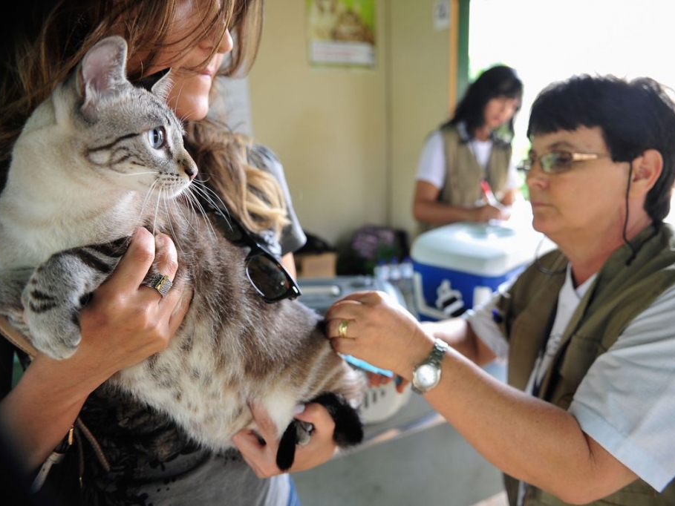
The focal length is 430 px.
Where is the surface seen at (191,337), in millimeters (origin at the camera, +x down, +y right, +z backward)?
(150, -260, -751)

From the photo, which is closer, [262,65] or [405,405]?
[405,405]

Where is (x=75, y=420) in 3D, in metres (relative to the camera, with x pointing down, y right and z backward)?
(0.26, -0.41, -0.65)

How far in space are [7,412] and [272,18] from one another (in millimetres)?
2685

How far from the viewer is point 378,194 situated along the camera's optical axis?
3.93 m

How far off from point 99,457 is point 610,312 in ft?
3.30

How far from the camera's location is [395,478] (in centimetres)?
192

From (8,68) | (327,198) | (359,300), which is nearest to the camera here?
(8,68)

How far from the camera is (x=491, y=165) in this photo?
2694 millimetres

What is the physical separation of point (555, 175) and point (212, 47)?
0.84m

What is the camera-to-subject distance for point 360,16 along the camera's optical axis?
10.3 ft

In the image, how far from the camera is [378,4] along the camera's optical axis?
10.8 feet

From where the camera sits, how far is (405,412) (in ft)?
6.79

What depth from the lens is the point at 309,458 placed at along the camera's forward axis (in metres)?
0.87

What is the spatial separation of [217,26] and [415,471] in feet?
6.37

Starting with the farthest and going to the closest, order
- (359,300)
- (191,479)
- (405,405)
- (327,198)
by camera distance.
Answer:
(327,198) > (405,405) > (359,300) > (191,479)

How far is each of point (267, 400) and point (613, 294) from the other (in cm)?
76

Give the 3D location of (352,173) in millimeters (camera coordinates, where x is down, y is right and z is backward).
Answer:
(-697, 128, -3735)

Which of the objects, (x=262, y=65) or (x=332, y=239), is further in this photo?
(x=332, y=239)

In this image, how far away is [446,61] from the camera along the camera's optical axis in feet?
10.6

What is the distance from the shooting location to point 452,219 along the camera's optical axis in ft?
8.17

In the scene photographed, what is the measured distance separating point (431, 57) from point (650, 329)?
3028 mm
